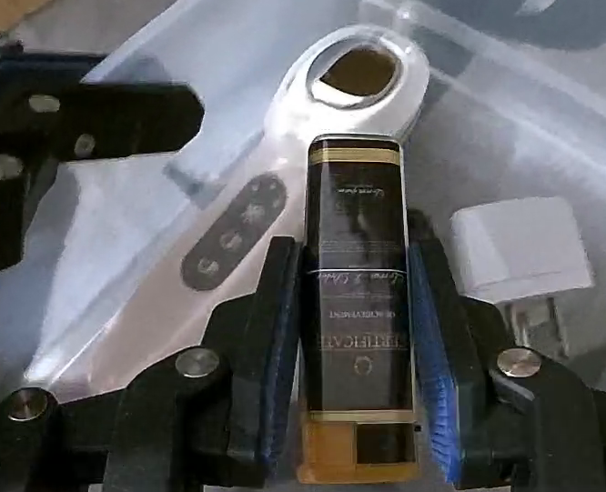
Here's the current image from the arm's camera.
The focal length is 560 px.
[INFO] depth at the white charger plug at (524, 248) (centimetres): 14.1
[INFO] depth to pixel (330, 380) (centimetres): 11.1
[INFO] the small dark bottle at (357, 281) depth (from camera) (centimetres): 11.6
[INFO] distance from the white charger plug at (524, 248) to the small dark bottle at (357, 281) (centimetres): 5.4
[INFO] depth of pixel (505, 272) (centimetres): 14.0
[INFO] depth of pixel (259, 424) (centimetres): 7.9
